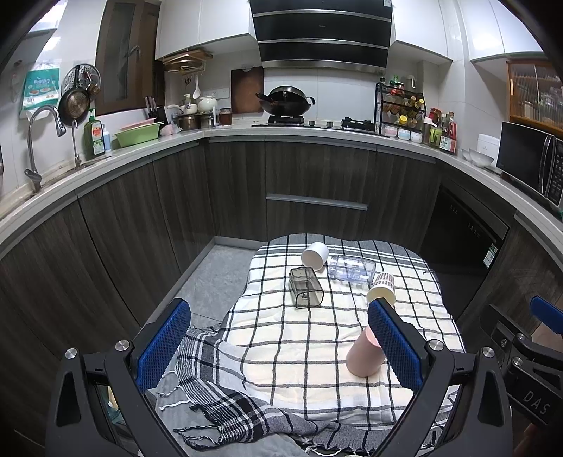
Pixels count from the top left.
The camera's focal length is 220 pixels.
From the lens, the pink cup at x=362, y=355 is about 313 mm away.
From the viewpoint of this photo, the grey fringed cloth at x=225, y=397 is 231 mm away.
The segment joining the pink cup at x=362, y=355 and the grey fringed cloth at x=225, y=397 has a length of 232 mm.
